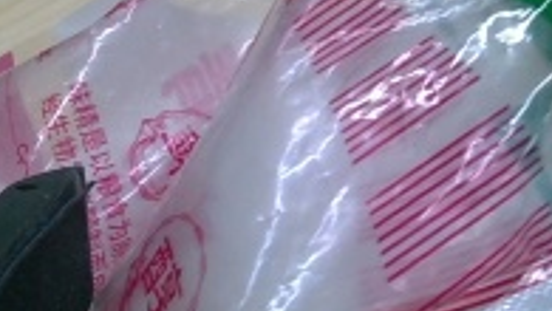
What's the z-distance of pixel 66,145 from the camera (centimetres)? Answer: 12.5
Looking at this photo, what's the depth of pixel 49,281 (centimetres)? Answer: 7.8
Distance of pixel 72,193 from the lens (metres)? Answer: 0.087
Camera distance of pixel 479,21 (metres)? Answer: 0.086
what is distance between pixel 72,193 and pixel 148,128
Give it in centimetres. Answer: 3.7
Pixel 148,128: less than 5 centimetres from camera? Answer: no
